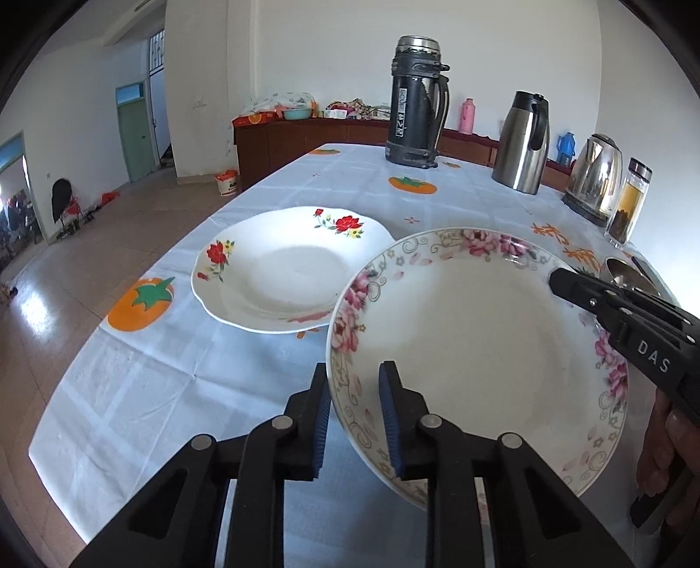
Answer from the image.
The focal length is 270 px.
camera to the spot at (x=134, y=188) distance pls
~3400 mm

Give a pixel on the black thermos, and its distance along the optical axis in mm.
(x=418, y=101), 454 mm

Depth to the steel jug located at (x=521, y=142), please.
~453 mm

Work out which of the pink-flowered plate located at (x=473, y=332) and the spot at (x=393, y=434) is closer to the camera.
the spot at (x=393, y=434)

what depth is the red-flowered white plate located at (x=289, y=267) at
~244 mm

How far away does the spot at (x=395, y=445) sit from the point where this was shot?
~70 mm

